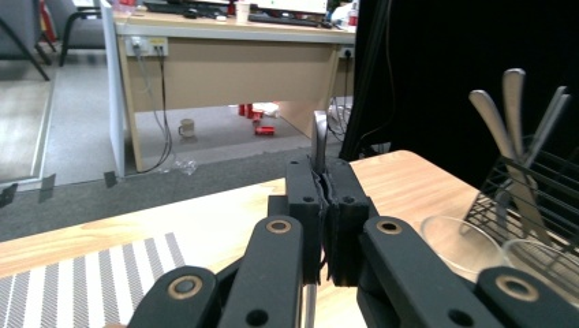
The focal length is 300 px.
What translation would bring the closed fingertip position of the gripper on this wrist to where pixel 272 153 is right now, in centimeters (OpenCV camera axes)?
(-11.5, -7.1, 179.0)

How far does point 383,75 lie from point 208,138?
1.161m

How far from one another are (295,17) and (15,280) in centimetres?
200.3

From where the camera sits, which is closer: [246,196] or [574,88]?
[246,196]

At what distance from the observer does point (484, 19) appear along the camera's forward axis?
109.2 cm

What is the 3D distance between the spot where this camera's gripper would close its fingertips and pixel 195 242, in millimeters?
275

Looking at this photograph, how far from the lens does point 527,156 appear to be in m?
0.377

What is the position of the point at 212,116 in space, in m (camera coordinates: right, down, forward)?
(-0.593, -0.363, 2.297)

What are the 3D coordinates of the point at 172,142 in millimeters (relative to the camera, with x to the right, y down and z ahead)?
(-734, -132, 1873)

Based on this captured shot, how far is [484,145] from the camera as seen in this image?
116.6cm

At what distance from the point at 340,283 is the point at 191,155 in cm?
179.0

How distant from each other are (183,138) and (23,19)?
183.3 centimetres

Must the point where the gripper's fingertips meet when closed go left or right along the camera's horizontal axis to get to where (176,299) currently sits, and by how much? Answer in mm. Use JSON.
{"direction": "left", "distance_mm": 29}

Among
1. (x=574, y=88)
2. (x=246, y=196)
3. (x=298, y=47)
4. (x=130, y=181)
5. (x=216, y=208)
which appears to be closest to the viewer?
(x=216, y=208)

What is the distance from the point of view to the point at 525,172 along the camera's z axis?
1.076 ft

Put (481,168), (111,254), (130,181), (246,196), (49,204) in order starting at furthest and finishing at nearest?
(130,181)
(49,204)
(481,168)
(246,196)
(111,254)

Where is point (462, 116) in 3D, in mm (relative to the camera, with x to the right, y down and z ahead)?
(722, -195, 1227)

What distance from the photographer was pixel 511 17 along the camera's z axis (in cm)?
101.4

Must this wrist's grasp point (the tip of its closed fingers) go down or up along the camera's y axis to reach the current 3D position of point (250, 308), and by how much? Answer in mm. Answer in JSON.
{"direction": "down", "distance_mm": 16}

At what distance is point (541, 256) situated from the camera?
28.7 cm

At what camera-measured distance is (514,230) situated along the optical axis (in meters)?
0.386

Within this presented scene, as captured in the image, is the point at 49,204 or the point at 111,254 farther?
the point at 49,204

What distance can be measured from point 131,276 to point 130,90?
4.139 ft

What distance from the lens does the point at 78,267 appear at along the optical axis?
0.981 feet

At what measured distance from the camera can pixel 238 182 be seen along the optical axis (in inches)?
62.45

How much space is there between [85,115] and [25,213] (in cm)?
104.7

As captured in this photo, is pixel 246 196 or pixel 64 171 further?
pixel 64 171
